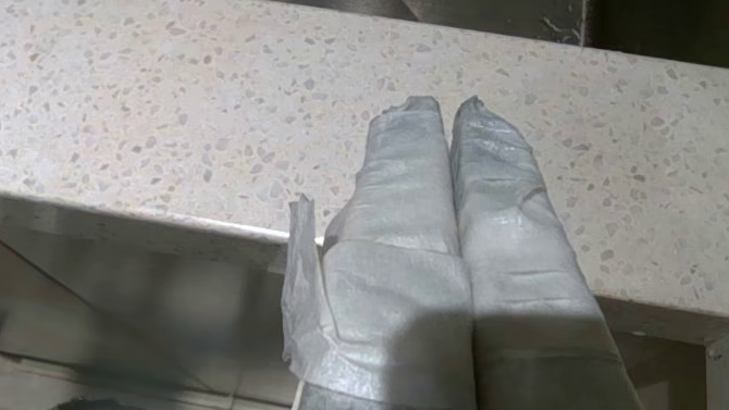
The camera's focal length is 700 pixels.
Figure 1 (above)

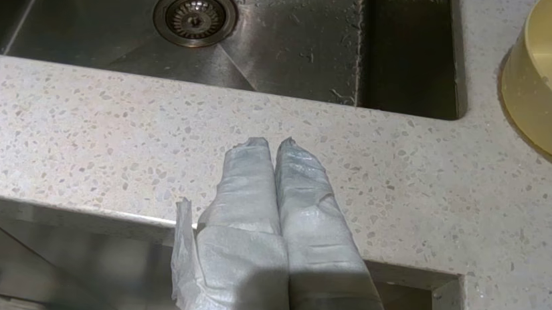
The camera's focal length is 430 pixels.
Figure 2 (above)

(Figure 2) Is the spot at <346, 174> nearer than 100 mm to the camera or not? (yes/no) no
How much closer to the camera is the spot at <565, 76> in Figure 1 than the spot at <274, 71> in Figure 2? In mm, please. 291
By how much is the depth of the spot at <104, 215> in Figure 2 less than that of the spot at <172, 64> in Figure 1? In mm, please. 34
